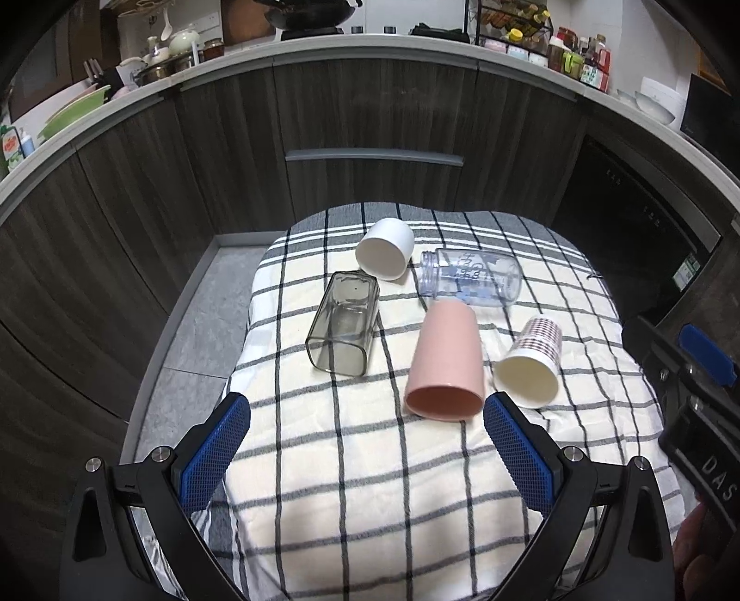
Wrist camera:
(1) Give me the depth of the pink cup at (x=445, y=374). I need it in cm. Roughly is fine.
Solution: about 22 centimetres
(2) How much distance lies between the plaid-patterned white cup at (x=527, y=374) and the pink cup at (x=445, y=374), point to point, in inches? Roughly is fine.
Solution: about 4 inches
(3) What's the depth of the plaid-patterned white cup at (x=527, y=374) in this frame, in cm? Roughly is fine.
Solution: about 24 centimetres
